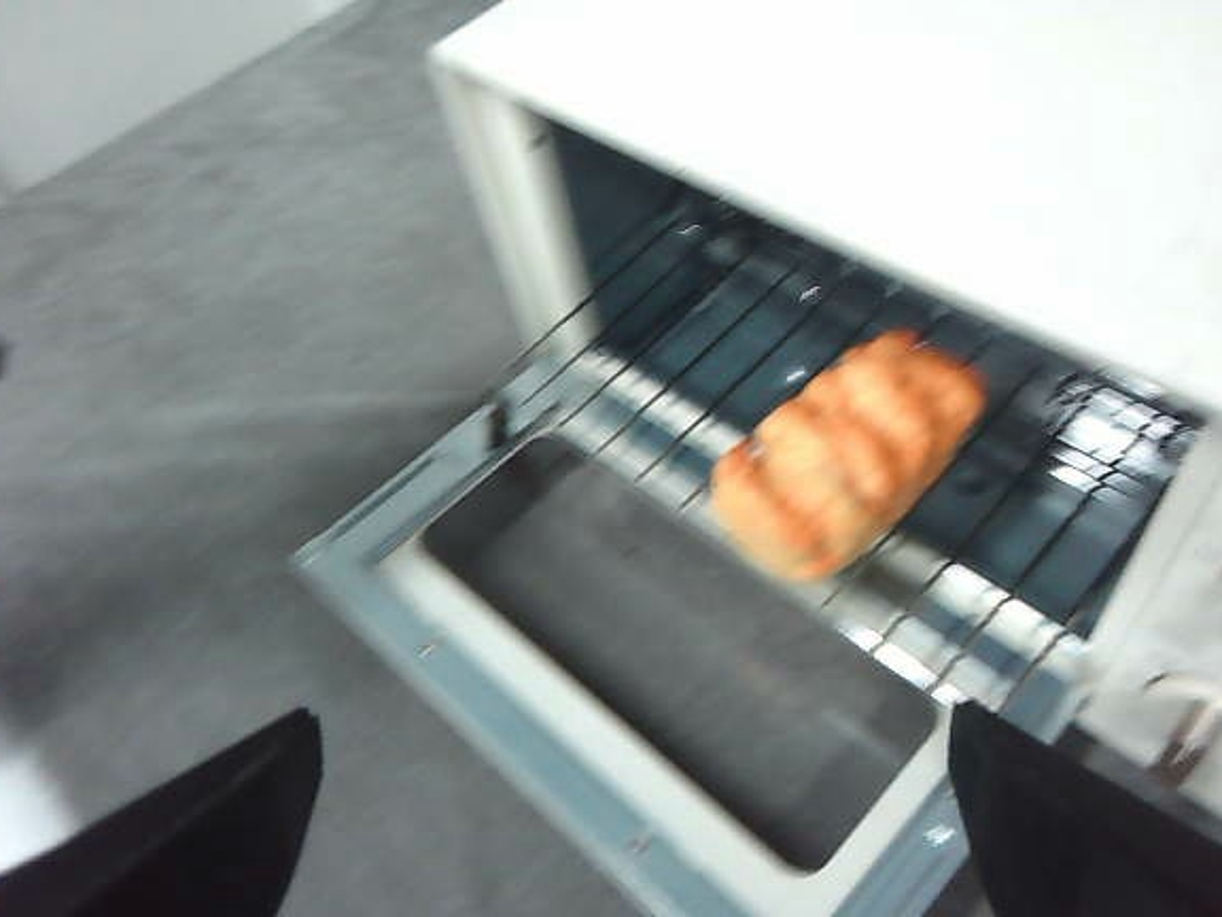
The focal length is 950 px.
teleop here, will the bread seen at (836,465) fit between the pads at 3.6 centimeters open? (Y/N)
N
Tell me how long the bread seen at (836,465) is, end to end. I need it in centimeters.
Physically, the bread seen at (836,465) is about 10.2 centimeters in length.
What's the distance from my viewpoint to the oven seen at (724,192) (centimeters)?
The distance from the camera to the oven seen at (724,192) is 29.7 centimeters.
